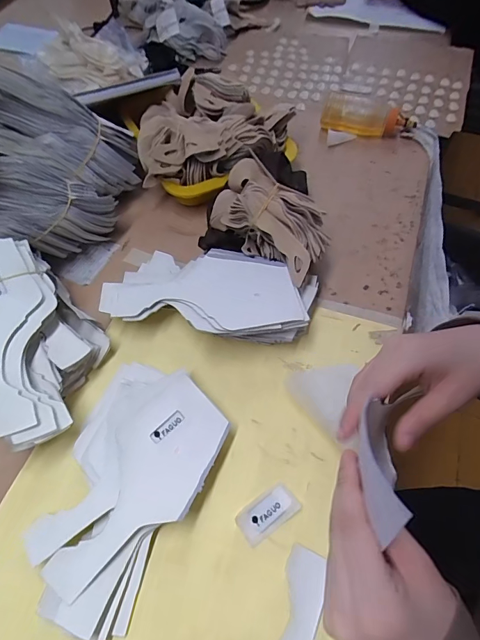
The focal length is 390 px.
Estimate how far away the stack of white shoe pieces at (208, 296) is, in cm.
44.2
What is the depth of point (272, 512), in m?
0.346
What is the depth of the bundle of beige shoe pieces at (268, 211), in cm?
45.5
